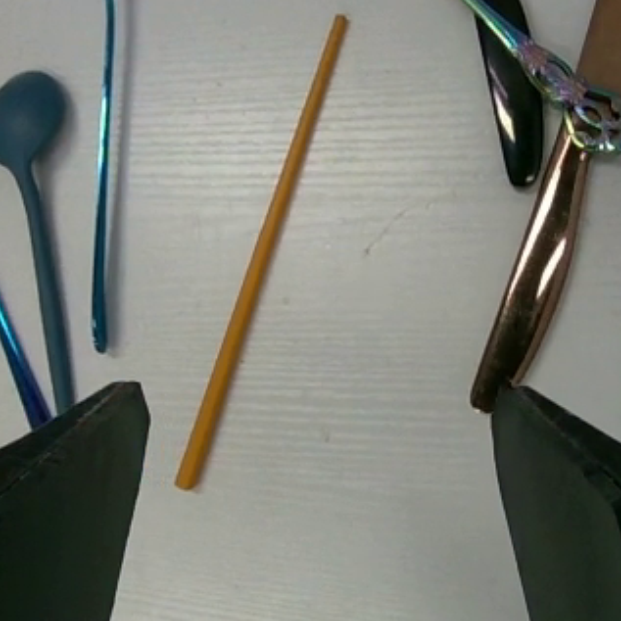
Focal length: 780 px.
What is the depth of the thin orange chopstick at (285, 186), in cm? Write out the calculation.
True size ≈ 18.5 cm
Edge pixels: (185, 488), (342, 16)
Apparent size = √((342 − 185)² + (488 − 16)²) = 497 px
Depth = focal length × true size ÷ apparent size = 780 × 18.5 ÷ 497 = 29.0 cm
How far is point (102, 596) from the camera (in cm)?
12.3
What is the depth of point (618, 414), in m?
0.247
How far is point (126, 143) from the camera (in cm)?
31.3
